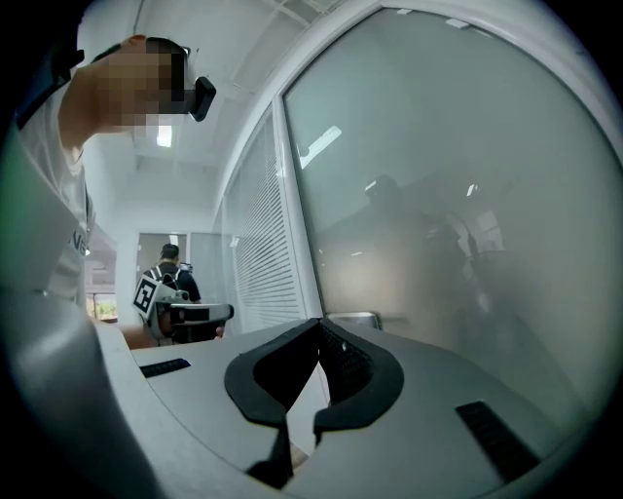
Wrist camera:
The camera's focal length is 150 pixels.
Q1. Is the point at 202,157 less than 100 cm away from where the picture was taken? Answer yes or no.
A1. no

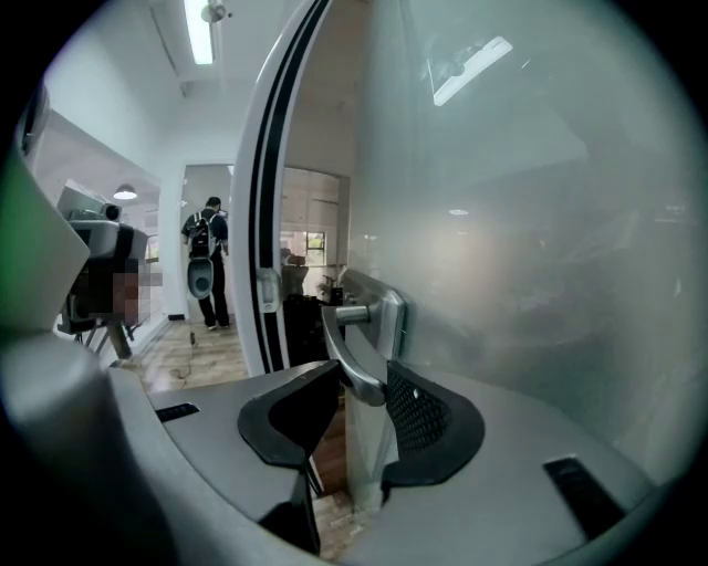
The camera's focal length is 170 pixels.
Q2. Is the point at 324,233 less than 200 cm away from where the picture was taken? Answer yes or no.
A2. no

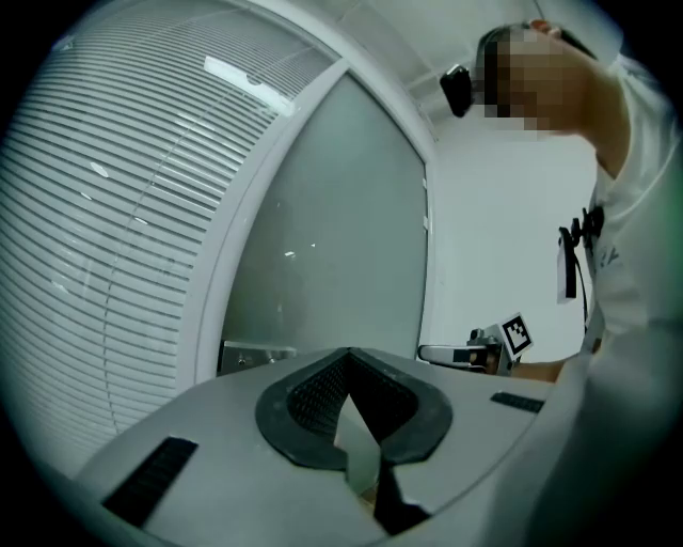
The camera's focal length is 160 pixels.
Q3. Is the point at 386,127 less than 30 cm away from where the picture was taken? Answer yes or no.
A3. no

